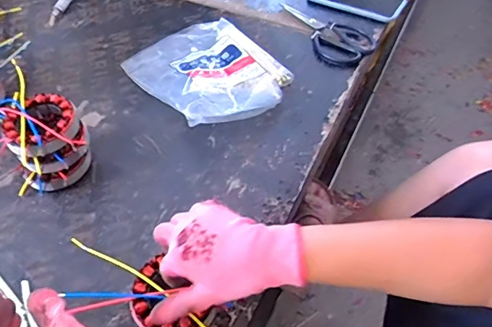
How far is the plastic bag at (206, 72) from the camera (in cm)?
66.4
